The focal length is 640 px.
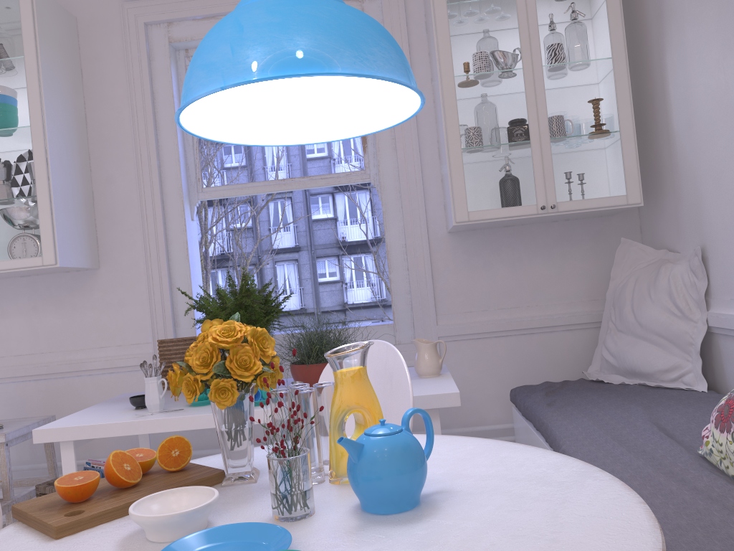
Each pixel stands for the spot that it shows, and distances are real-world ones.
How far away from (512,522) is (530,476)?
0.23 metres

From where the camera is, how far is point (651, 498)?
140 cm

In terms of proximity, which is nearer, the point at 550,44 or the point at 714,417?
the point at 714,417

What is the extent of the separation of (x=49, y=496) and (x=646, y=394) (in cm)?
209

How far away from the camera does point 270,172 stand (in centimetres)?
339

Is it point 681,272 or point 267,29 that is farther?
point 681,272

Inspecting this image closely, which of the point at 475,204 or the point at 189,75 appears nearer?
the point at 189,75

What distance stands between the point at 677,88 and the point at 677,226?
1.87ft

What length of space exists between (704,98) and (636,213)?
837 mm

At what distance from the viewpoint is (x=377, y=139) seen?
10.6 ft

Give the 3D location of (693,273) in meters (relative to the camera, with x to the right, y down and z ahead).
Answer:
(1.31, -0.01, 2.56)

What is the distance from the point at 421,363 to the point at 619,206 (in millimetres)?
1114

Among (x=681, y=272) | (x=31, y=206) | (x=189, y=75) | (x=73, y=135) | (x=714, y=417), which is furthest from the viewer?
(x=73, y=135)

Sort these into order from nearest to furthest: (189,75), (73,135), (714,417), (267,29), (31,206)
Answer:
(267,29), (189,75), (714,417), (31,206), (73,135)

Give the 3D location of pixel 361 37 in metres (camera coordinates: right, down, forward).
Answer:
(-0.01, -0.47, 1.26)

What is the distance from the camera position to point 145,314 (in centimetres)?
327

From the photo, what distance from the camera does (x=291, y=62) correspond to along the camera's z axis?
3.93ft

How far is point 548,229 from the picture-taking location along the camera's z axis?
315cm

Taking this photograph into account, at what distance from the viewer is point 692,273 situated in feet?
8.40

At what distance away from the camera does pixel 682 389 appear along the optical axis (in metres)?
2.46

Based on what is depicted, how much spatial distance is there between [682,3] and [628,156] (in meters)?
0.62

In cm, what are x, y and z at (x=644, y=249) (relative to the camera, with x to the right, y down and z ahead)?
(126, -12, 289)

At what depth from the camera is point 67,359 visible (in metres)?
3.28
